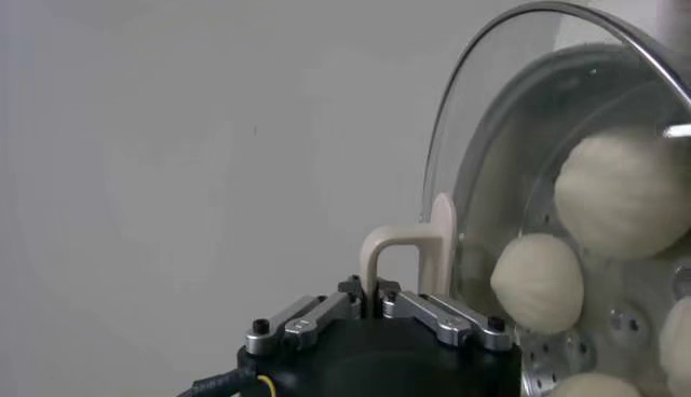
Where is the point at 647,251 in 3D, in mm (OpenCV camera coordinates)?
(162, 27, 191)

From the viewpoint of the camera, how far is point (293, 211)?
1.757ft

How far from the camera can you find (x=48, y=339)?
1.849ft

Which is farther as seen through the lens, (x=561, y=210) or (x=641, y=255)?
(x=561, y=210)

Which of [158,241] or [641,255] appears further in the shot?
[158,241]

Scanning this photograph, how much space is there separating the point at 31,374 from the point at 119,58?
52.2cm

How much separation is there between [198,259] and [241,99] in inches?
9.98

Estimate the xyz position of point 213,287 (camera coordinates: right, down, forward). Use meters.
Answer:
(-0.211, 0.133, 0.550)

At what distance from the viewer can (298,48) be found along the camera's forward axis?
511 mm

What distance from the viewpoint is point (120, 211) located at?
0.555 meters

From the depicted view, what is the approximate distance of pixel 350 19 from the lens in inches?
19.62

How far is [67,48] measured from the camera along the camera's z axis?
0.536m

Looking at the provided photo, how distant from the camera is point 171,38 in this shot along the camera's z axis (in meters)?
0.529

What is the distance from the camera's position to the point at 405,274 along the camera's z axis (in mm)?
546

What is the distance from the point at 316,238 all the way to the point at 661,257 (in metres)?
0.407

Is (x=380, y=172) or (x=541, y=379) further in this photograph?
(x=380, y=172)

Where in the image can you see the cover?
(507, 129)

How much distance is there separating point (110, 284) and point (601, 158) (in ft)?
2.145
